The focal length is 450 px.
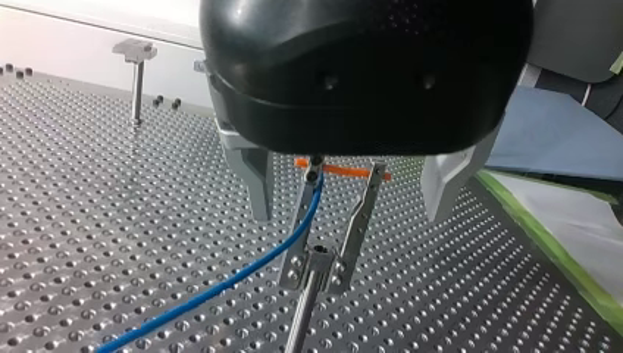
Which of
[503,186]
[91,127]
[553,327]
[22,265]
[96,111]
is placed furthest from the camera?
[503,186]

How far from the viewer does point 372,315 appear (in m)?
0.364

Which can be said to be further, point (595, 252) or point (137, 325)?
point (595, 252)

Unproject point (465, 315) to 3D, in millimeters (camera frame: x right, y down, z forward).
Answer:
(129, 109, 390)

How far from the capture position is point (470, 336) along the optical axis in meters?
0.366

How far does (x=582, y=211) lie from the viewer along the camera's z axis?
2.473 feet

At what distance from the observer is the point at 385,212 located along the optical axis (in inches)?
21.85

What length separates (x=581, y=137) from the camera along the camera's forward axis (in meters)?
1.052

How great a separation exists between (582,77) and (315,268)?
1.324m

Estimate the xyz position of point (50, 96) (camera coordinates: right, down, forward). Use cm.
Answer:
(-39.0, -13.8, 65.7)

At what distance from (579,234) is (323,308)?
475 mm

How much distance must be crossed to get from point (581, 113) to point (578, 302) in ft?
2.888

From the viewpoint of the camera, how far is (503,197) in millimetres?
714

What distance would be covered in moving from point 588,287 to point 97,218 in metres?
0.511

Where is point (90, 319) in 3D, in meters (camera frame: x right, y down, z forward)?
(-0.145, 0.083, 0.288)

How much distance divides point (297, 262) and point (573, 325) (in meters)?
0.349

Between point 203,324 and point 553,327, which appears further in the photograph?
point 553,327

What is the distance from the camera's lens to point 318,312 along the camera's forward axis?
1.139ft

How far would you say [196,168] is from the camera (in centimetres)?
54.3

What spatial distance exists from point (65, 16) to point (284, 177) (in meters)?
0.923

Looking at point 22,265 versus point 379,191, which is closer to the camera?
point 22,265

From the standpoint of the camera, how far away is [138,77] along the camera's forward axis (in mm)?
608

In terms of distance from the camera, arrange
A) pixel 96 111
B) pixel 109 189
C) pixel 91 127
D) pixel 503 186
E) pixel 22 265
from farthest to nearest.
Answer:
1. pixel 503 186
2. pixel 96 111
3. pixel 91 127
4. pixel 109 189
5. pixel 22 265
